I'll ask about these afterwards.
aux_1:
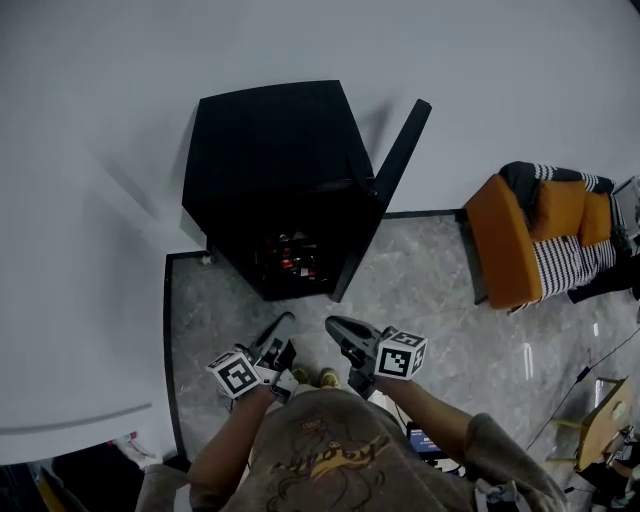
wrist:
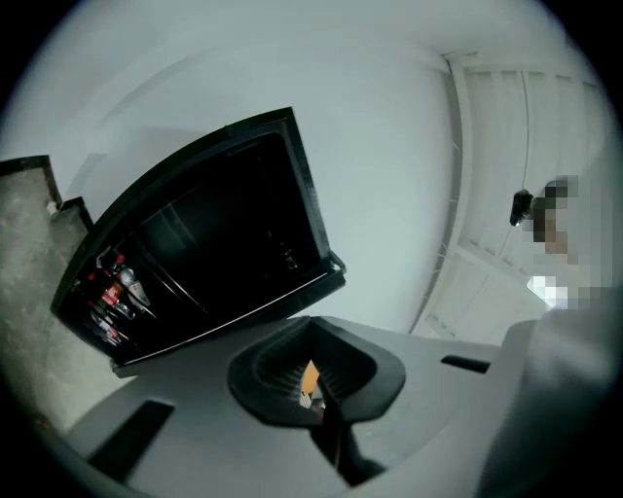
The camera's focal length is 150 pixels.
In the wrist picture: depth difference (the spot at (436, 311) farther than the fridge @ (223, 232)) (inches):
57.2
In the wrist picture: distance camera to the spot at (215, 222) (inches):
19.2
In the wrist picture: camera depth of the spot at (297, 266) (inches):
15.5
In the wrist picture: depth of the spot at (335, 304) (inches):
42.1
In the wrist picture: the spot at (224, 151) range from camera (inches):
7.5
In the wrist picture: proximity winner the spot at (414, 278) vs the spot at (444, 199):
spot at (444, 199)
